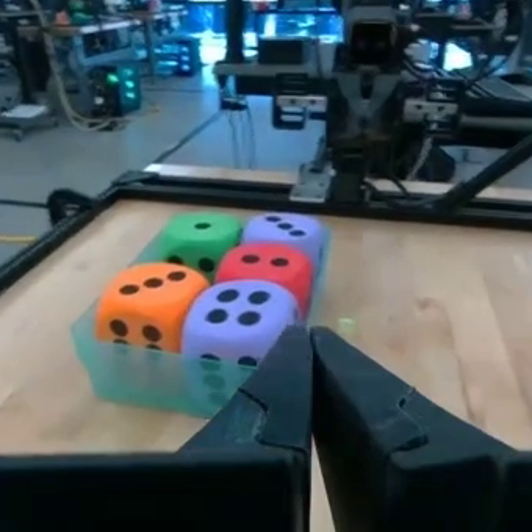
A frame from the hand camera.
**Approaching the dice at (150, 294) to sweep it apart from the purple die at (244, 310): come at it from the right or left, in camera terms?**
Right.

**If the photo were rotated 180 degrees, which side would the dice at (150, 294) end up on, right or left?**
Right.

